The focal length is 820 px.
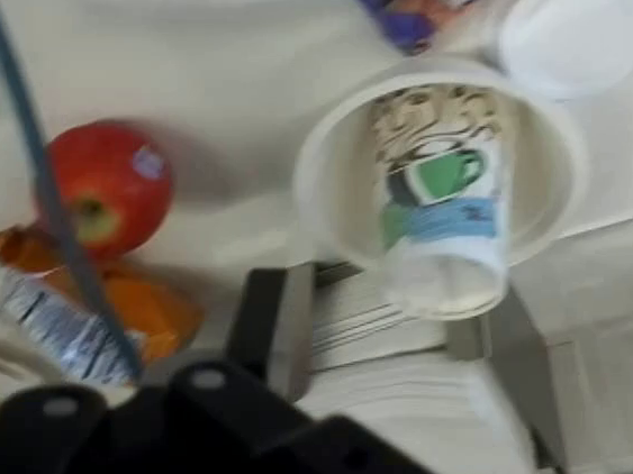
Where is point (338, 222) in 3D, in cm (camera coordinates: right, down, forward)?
(1.3, -0.8, 47.0)

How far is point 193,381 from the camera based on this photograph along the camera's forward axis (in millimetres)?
116

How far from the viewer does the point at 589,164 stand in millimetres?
498

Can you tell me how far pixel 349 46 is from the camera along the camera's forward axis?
17.31 inches

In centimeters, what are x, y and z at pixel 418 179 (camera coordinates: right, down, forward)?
(5.0, -2.8, 40.0)

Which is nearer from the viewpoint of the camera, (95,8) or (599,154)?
(95,8)

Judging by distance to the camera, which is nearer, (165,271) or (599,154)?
(599,154)

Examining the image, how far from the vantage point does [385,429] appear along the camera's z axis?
48.3 cm

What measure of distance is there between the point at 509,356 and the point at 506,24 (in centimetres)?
23.0

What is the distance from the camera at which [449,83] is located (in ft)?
1.345

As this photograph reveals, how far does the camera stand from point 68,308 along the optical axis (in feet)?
1.754

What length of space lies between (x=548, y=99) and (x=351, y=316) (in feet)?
0.610

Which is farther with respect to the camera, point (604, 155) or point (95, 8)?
point (604, 155)

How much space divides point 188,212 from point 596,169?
0.852 ft

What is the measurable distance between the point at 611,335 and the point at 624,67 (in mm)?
228

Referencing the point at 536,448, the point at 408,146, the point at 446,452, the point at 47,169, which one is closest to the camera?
the point at 47,169

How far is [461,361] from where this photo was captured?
0.458 m

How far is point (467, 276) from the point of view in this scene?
391mm

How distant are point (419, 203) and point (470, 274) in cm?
4.2

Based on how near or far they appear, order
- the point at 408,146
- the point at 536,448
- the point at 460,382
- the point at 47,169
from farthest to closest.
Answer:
the point at 536,448 → the point at 460,382 → the point at 408,146 → the point at 47,169

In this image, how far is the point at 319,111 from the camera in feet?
1.553

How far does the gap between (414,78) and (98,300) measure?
0.607ft

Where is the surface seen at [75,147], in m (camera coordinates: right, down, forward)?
(-0.131, -0.049, 0.456)
